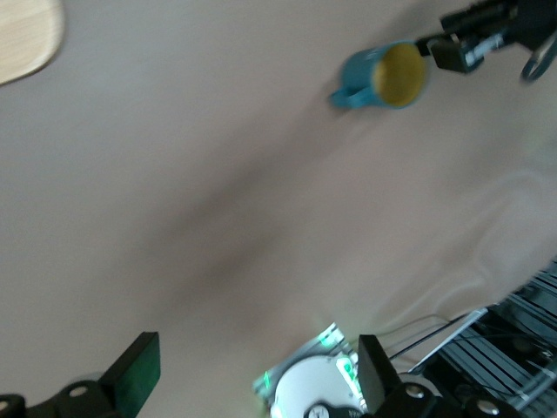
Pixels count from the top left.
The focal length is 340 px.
Annotating this image, I draw a line starting at the gripper and ending at the cup. Does it head left or right? Return JSON. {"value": "right"}
Which side of the photo is the cup on, right or left? Return JSON. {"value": "right"}
